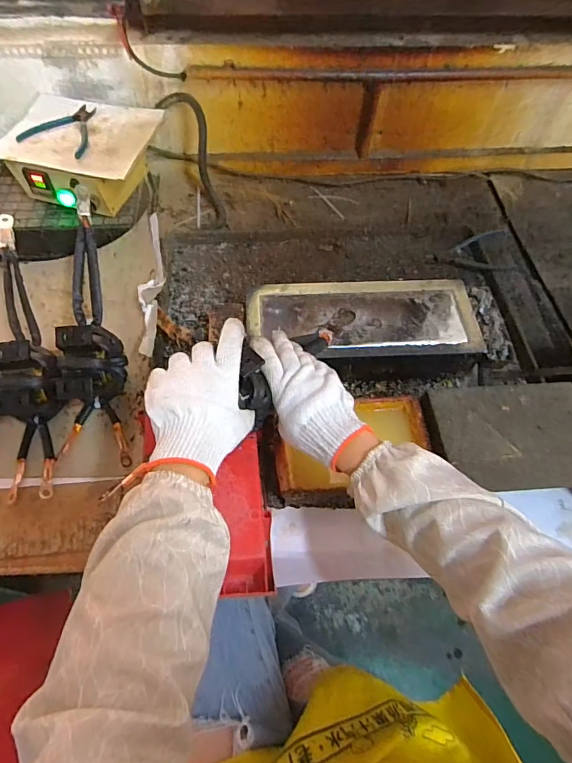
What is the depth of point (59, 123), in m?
0.796
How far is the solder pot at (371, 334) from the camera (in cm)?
68.7
